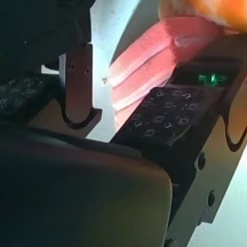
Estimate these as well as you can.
How far does the camera sit from point (21,39)? -> About 3.0 inches.
From this vantage point, how far off is point (81,221)? -> About 2.6 inches.
Does point (71,203) lie beyond 4.7 inches of the camera? -> No.
